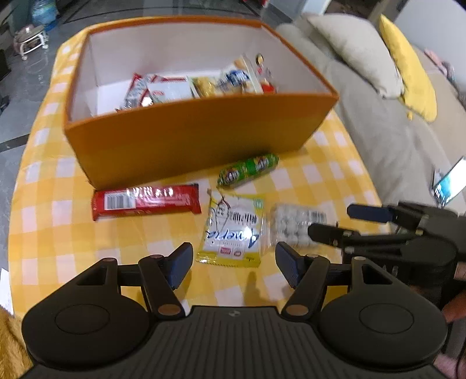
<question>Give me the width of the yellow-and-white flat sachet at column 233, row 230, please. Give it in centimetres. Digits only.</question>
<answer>6.4</answer>
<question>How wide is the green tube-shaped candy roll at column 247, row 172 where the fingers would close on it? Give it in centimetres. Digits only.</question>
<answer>2.5</answer>
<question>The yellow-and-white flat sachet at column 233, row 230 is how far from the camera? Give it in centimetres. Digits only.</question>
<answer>22.7</answer>
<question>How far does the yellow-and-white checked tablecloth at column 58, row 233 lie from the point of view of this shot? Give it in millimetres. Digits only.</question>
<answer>180</answer>
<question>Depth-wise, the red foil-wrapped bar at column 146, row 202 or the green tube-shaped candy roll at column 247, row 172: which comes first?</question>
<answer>red foil-wrapped bar</answer>
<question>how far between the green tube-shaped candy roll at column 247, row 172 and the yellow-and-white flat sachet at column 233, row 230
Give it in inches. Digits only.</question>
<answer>2.9</answer>
